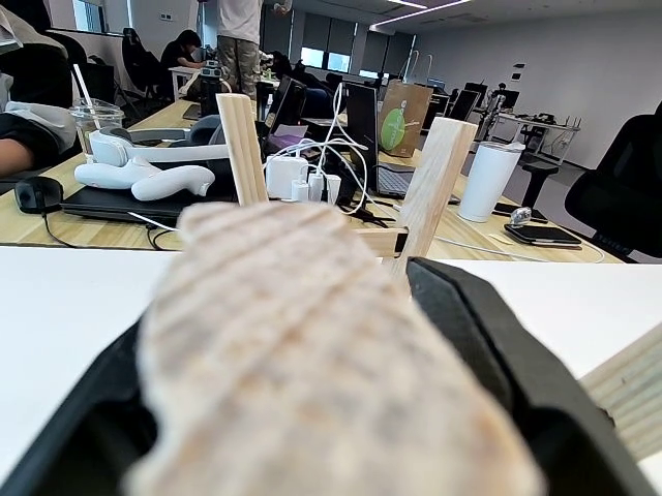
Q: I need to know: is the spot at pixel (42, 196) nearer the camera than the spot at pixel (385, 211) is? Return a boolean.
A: true
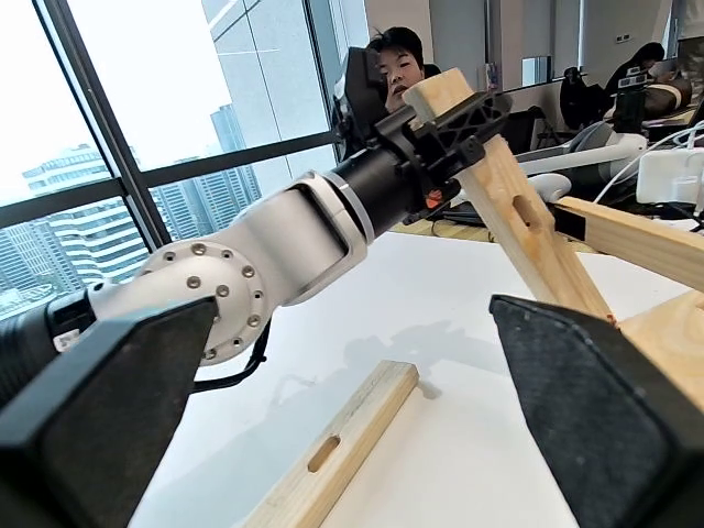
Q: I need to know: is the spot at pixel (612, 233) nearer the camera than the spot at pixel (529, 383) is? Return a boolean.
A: false
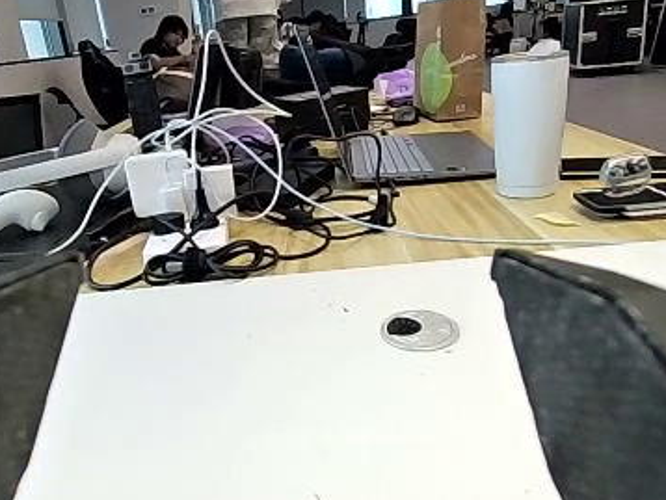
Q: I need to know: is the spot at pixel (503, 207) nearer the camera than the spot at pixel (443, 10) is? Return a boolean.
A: true
